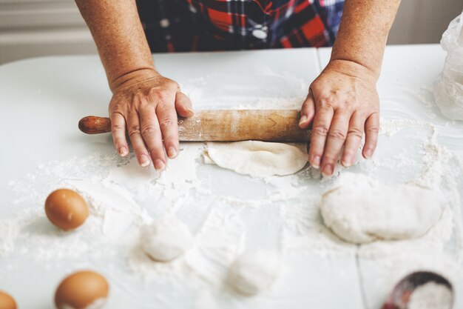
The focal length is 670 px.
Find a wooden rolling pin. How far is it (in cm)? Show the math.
Pixel: (225, 125)
Edge pixels: (79, 125), (308, 132)
Apparent size = sqrt((308 - 79)^2 + (132 - 125)^2) = 229 px
Actual size: about 34.4 cm
Depth = focal length * actual size / apparent size = 670 * 34.4 / 229 = 100.6 cm
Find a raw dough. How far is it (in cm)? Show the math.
Pixel: (378, 210)
Edge pixels: (320, 207), (440, 213)
Apparent size = sqrt((440 - 320)^2 + (213 - 207)^2) = 120 px
Actual size: about 15.4 cm
Depth = focal length * actual size / apparent size = 670 * 15.4 / 120 = 86.0 cm
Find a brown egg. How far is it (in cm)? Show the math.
Pixel: (66, 209)
Edge pixels: (46, 198), (84, 220)
Apparent size = sqrt((84 - 46)^2 + (220 - 198)^2) = 44 px
Actual size: about 5.7 cm
Depth = focal length * actual size / apparent size = 670 * 5.7 / 44 = 86.8 cm
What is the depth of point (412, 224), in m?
0.849
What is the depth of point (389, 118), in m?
1.052
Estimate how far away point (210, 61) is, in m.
1.208
